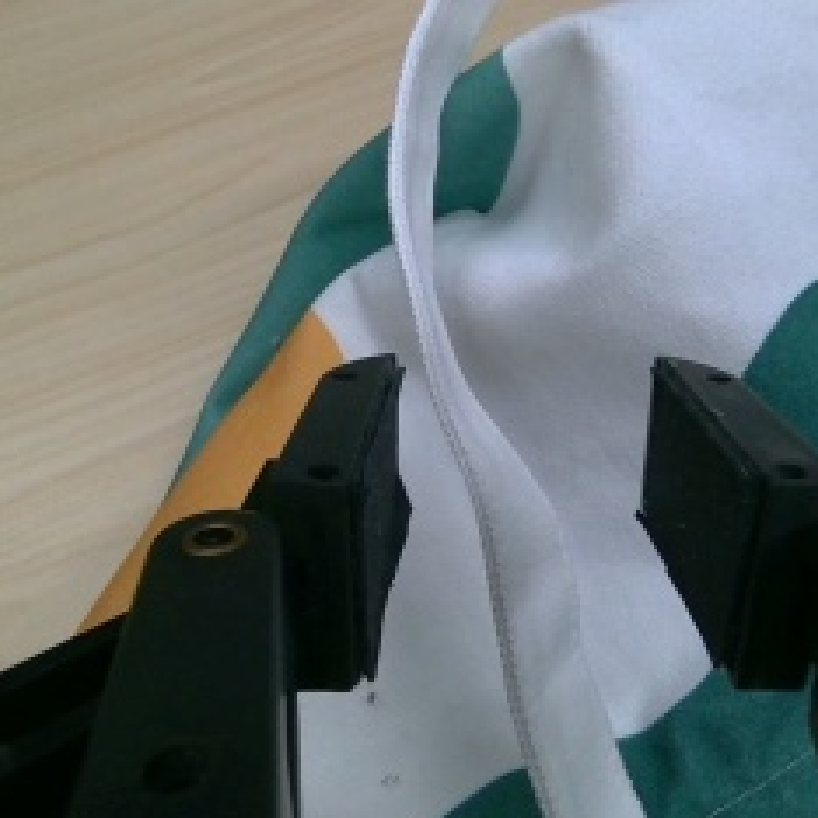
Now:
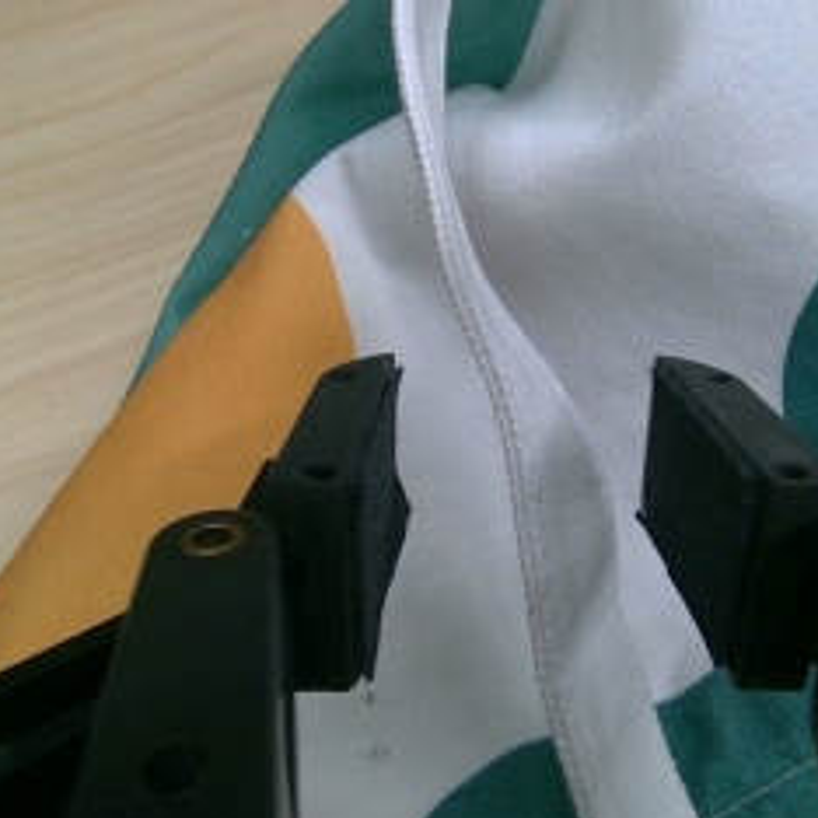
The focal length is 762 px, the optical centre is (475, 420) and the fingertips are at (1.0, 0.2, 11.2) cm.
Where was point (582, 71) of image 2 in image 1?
[544, 211]
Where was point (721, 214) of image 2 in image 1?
[657, 329]
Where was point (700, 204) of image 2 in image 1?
[640, 321]
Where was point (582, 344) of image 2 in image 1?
[556, 430]
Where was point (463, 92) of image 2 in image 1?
[451, 218]
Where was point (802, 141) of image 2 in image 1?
[718, 269]
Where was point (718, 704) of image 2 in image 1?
[679, 736]
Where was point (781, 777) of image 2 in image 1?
[734, 799]
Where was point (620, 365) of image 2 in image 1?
[586, 446]
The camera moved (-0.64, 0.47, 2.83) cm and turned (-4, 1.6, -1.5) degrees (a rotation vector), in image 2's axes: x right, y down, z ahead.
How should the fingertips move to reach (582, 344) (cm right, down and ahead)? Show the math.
In image 1: (556, 430)
Lens distortion: small
Corrected for the turn = (556, 430) rotated by (4, -1.6, 1.5) degrees = (535, 379)
Parallax in x = 535 − 582 = -47 px
Pixels from centre = 535 − 475 = 60 px
Depth = (focal length × move right − pixels from centre × move ahead) ÷ parallax = (762 × (-0.64) − 60 × 2.83) ÷ (-47) = (-487.68 − 169.8) ÷ (-47) = -657.48 ÷ (-47) = 14.0 cm
Right of the camera = (x − centre x) × depth ÷ focal length = (582 − 475) × 14.0 ÷ 762 = 2.0 cm
Down from the camera = (y − centre y) × depth ÷ focal length = (344 − 420) × 14.0 ÷ 762 = -1.4 cm
From the fingertips = (right, down, depth) − fingertips = (2.0, -1.4, 14.0) − (1.0, 0.2, 11.2) = (1.0, -1.6, 2.8) cm
If I closed now, would that point be between the fingertips? no
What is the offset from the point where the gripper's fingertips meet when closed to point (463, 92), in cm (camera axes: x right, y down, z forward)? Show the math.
In image 1: (451, 218)
Lens distortion: small
Corrected for the turn = (451, 218) rotated by (4, -1.6, 1.5) degrees = (435, 159)
Parallax in y = 159 − 92 = 67 px
Pixels from centre = 159 − 420 = -261 px
Depth = (focal length × move down − pixels from centre × move ahead) ÷ parallax = (762 × 0.47 − (-261) × 2.83) ÷ 67 = (358.14 − (-738.63)) ÷ 67 = 1096.77 ÷ 67 = 16.4 cm
Right of the camera = (x − centre x) × depth ÷ focal length = (463 − 475) × 16.4 ÷ 762 = -0.3 cm
Down from the camera = (y − centre y) × depth ÷ focal length = (92 − 420) × 16.4 ÷ 762 = -7.1 cm
From the fingertips = (right, down, depth) − fingertips = (-0.3, -7.1, 16.4) − (1.0, 0.2, 11.2) = (-1.3, -7.3, 5.2) cm
If I closed now, would that point be between the fingertips? no
